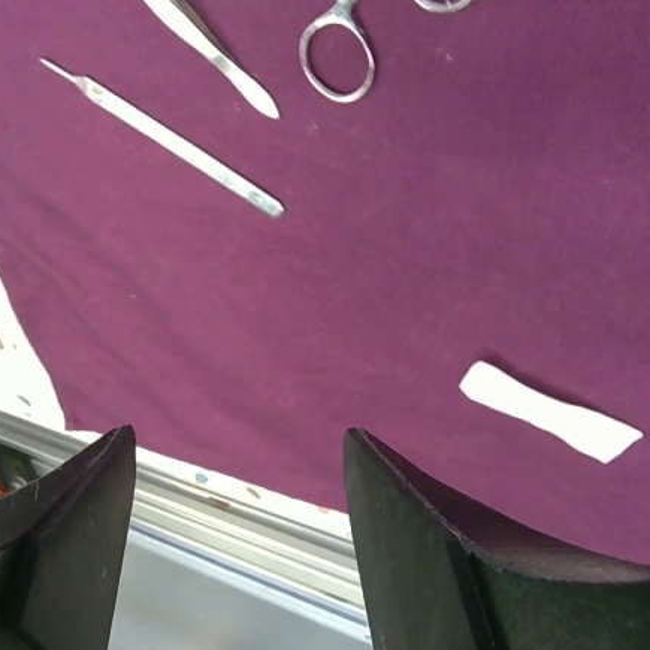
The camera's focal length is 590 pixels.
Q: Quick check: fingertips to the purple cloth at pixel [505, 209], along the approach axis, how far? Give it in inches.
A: Something like 3.7 in.
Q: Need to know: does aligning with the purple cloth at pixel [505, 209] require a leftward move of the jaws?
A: No
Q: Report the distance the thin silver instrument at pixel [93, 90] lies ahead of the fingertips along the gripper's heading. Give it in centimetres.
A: About 17.4 cm along the axis.
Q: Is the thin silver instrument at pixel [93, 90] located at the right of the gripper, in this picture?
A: No
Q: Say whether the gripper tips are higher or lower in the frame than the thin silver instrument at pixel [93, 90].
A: In the frame, the gripper tips appear lower than the thin silver instrument at pixel [93, 90].
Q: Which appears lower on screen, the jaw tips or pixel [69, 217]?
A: The jaw tips are lower in the photo.
